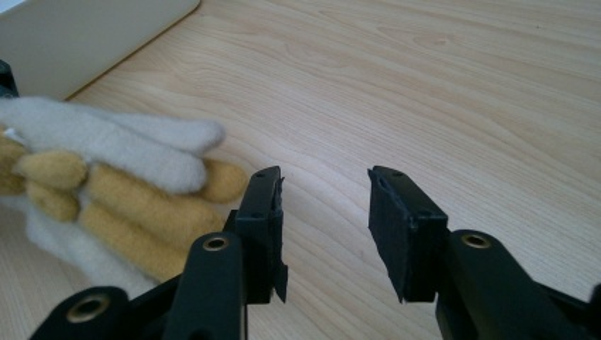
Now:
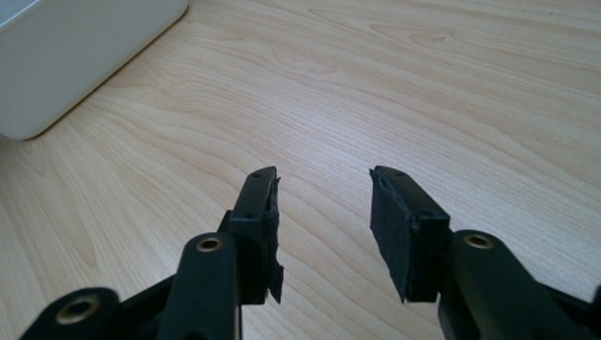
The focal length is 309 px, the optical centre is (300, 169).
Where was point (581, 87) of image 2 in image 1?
[563, 88]
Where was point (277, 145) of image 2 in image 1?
[291, 127]
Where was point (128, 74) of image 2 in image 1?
[140, 59]
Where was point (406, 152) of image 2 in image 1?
[411, 137]
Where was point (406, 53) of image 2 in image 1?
[410, 53]
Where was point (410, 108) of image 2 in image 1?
[415, 100]
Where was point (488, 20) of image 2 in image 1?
[483, 29]
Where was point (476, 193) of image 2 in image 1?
[474, 172]
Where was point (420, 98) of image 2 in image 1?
[423, 92]
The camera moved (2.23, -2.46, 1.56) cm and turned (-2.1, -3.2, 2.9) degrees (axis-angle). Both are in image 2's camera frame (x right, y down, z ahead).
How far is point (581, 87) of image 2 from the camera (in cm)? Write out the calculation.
Same point in image 1: (563, 88)
Lens distortion: small
Without the rotation = (563, 88) rotated by (2.1, 3.2, -2.9) degrees = (592, 57)
Disparity in y = 57 - 87 = -30 px
Pixels from centre = 57 - 169 = -112 px
Depth = (focal length · move down - pixels from centre · move ahead) / disparity = (309 · (-2.46) - (-112) · 1.56) / (-30) = (-760.14 - (-174.72)) / (-30) = -585.42 / (-30) = 19.5 cm
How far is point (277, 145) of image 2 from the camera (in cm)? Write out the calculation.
Same point in image 1: (291, 127)
Lens distortion: small
Without the rotation = (291, 127) rotated by (2.1, 3.2, -2.9) degrees = (306, 115)
Disparity in y = 115 - 145 = -30 px
Pixels from centre = 115 - 169 = -54 px
Depth = (focal length · move down - pixels from centre · move ahead) / disparity = (309 · (-2.46) - (-54) · 1.56) / (-30) = (-760.14 - (-84.24)) / (-30) = -675.9 / (-30) = 22.5 cm
